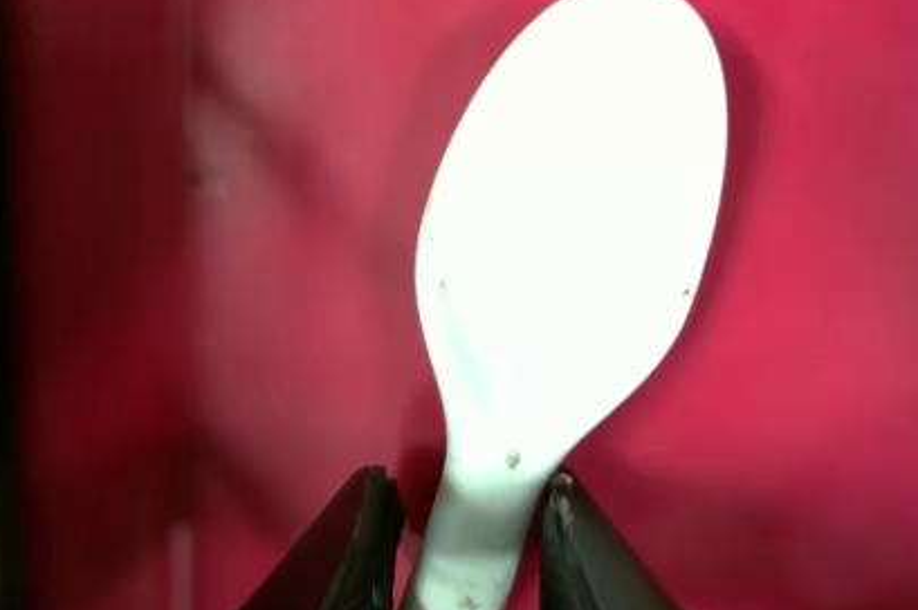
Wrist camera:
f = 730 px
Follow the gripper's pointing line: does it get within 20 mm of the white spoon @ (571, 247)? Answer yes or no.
no
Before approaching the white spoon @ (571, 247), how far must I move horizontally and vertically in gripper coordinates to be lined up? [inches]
0.5 right / 1.3 up
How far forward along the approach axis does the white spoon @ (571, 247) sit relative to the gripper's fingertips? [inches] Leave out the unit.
0.3
